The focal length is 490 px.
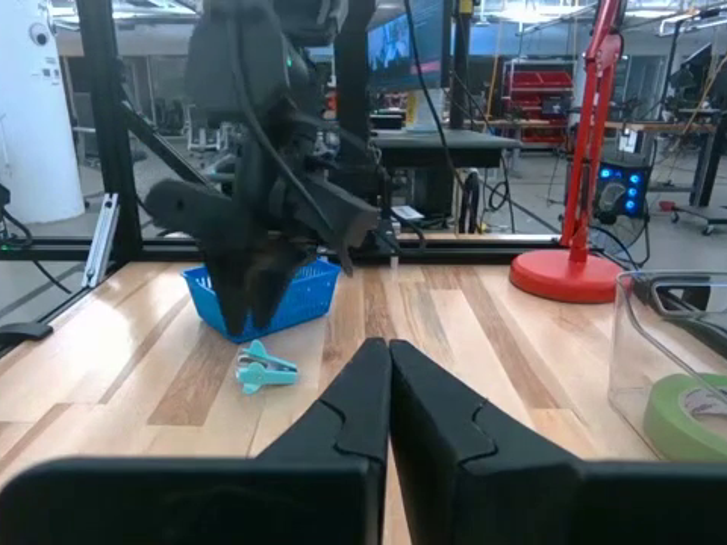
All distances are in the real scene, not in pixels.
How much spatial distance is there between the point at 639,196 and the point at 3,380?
13.429 feet

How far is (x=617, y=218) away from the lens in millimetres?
3723

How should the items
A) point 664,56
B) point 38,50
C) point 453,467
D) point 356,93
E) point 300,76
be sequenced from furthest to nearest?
point 664,56 > point 38,50 > point 356,93 > point 300,76 > point 453,467

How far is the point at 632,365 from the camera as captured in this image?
15.27 inches

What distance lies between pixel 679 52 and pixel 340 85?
14.446 feet

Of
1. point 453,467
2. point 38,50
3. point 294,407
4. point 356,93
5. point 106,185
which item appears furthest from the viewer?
point 38,50

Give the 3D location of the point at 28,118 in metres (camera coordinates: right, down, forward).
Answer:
(-2.302, -1.054, 3.269)

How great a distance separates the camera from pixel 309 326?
55.0 cm

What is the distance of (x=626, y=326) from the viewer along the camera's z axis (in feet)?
1.274

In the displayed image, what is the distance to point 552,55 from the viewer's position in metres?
4.134

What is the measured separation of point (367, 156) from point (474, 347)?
0.307 meters

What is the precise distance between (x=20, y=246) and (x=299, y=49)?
66.4 centimetres

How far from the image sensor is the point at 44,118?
330.7cm

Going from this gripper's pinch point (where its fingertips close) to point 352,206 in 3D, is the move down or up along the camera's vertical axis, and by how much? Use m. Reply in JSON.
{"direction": "up", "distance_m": 0.066}

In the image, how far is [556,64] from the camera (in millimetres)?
4052

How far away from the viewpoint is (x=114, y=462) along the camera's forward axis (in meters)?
0.035

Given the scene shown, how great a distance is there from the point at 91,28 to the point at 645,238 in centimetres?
380.1

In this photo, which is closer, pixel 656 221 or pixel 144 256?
pixel 144 256

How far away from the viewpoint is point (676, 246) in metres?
3.465

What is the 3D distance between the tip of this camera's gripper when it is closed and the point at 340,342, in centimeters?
41.2

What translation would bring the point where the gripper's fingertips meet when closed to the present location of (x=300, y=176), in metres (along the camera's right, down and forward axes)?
(-0.053, -0.090, 0.250)

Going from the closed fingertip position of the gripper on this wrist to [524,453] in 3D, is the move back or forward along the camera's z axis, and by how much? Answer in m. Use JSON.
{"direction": "back", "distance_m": 0.049}

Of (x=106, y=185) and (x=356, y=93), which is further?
(x=106, y=185)

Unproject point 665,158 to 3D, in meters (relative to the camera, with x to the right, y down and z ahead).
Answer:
(2.547, -0.965, 4.240)

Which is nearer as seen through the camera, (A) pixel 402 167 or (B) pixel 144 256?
(B) pixel 144 256

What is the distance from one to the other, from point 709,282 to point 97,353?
0.593 metres

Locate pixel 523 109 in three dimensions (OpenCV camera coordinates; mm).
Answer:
(1335, -1365, 4185)
